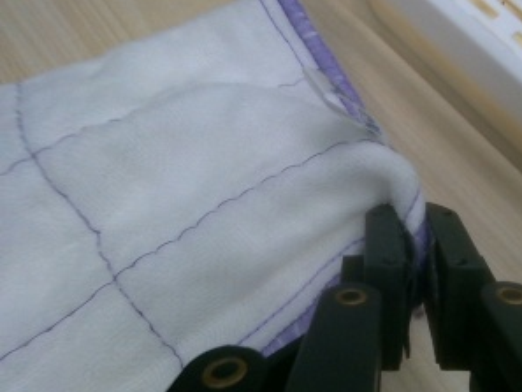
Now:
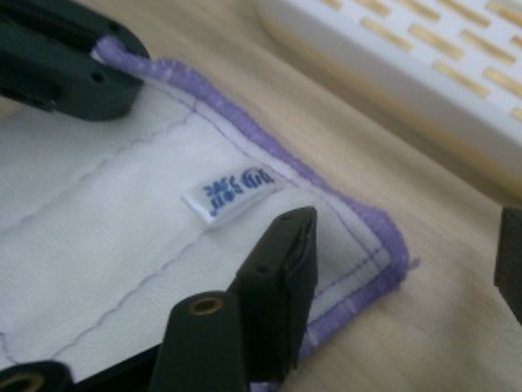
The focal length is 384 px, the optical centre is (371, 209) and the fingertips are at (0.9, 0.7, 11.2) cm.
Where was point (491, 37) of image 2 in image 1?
out of view
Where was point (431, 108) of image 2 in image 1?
out of view
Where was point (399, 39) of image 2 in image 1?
[503, 42]
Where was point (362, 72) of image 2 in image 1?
[464, 65]
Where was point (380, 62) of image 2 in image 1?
[487, 59]
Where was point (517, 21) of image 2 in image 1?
out of view
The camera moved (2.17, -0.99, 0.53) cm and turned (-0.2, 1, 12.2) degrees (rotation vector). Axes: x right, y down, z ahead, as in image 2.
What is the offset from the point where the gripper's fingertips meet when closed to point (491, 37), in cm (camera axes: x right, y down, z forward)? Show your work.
In image 1: out of view, so can't triangulate
Depth ≈ 13.6 cm
Right of the camera = (x - centre x) × depth / focal length = (491 - 371) × 13.6 / 384 = 4.2 cm
Down from the camera = (y - centre y) × depth / focal length = (37 - 209) × 13.6 / 384 = -6.1 cm
From the fingertips = (right, down, depth) - fingertips = (4.2, -6.1, 13.6) - (0.9, 0.7, 11.2) = (3.3, -6.8, 2.4) cm
Is that point where the fingertips would close? no
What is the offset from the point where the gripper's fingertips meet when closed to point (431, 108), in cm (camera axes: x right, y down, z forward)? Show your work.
In image 1: out of view, so can't triangulate
Depth ≈ 11.9 cm
Right of the camera = (x - centre x) × depth / focal length = (431 - 371) × 11.9 / 384 = 1.9 cm
Down from the camera = (y - centre y) × depth / focal length = (108 - 209) × 11.9 / 384 = -3.1 cm
From the fingertips = (right, down, depth) - fingertips = (1.9, -3.1, 11.9) - (0.9, 0.7, 11.2) = (1.0, -3.8, 0.7) cm
Is that point where the fingertips would close? no
